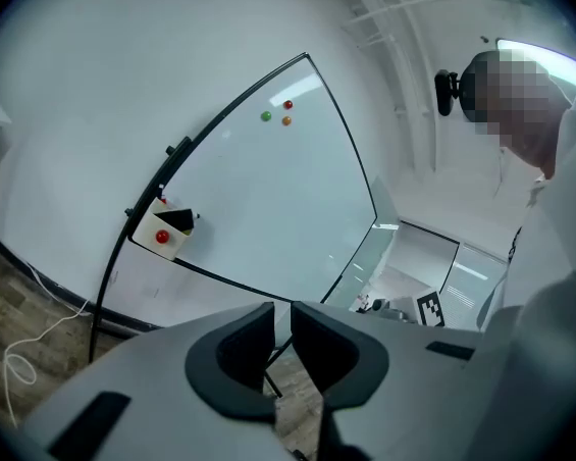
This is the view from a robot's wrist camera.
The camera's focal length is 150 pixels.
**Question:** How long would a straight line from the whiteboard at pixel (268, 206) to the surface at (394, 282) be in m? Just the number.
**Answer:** 3.680

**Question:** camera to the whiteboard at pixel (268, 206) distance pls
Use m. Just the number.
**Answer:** 0.553

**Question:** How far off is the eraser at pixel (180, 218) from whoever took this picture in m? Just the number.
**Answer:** 0.321

